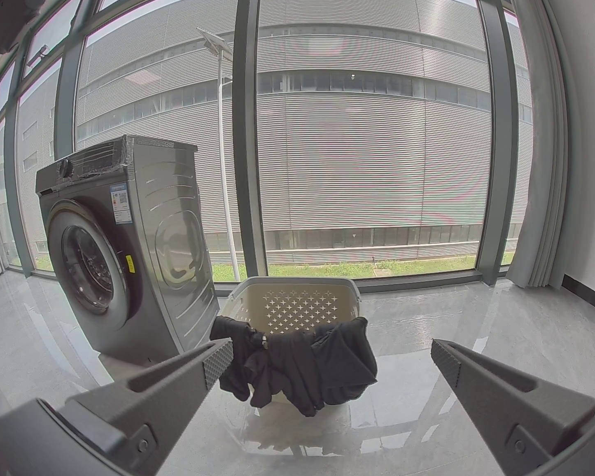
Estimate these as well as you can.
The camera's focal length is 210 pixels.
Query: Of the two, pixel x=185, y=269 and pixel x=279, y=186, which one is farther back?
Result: Pixel x=279, y=186
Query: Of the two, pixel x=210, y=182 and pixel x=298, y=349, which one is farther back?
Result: Pixel x=210, y=182
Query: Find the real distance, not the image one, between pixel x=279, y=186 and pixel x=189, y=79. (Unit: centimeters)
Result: 79.4 cm
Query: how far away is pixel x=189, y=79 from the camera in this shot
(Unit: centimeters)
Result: 94.4 cm
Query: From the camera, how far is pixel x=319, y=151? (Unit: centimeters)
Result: 102.8 cm
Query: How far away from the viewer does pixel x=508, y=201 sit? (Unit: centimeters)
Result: 85.6 cm
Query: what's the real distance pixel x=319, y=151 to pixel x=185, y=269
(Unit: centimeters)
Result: 81.1 cm
